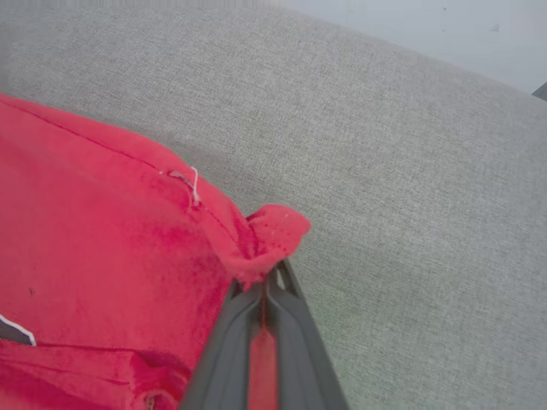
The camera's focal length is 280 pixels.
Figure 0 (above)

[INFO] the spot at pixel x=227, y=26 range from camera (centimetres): 24.3
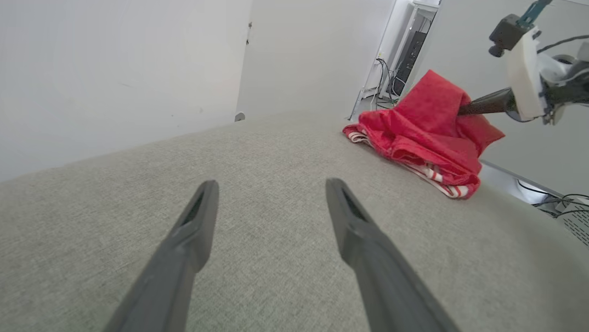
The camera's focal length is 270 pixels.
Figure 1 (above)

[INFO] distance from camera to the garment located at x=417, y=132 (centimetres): 37.7
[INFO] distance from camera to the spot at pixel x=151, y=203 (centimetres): 19.3
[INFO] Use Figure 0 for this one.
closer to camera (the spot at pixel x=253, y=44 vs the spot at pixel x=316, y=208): spot at pixel x=316, y=208
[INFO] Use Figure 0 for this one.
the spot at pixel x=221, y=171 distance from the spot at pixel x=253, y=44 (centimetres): 12.3
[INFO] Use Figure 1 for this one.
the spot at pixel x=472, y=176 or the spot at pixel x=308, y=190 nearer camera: spot at pixel x=308, y=190
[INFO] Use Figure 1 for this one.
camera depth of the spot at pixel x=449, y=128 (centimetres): 40.2
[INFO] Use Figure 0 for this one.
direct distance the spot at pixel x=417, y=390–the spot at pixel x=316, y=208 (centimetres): 12.3
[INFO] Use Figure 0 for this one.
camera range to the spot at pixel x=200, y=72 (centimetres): 21.9
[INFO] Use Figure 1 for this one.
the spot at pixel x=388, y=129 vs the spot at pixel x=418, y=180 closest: spot at pixel x=418, y=180
